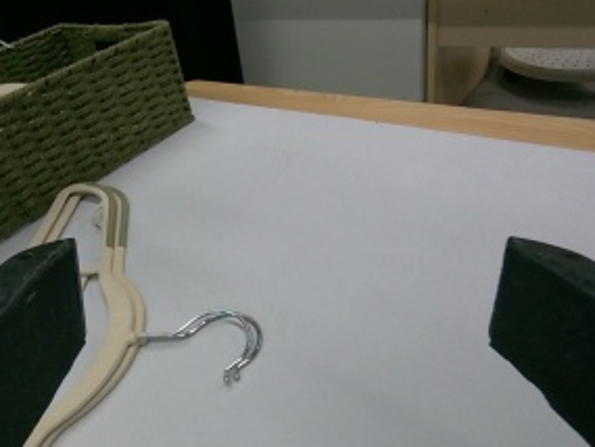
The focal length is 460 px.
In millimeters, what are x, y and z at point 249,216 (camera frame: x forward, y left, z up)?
(387, 42, 6)

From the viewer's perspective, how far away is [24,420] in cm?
6.7

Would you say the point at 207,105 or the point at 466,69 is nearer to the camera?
the point at 207,105

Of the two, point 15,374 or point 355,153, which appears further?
point 355,153

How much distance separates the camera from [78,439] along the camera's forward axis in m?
0.24

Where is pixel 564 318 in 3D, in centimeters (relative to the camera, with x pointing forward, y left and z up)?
(8.1, -4.4, -1.6)

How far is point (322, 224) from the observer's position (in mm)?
364

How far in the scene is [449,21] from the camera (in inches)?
55.60

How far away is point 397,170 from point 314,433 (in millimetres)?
248

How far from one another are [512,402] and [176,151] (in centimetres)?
40.4

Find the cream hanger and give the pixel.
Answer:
[107,291]

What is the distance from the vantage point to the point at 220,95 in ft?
2.17

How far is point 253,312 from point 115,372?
3.74 inches

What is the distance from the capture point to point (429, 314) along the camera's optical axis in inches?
11.03

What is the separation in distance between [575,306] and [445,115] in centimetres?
47.1

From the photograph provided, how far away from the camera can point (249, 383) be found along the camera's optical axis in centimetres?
25.7

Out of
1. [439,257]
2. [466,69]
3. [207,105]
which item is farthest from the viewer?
[466,69]

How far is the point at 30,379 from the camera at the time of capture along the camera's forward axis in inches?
2.69
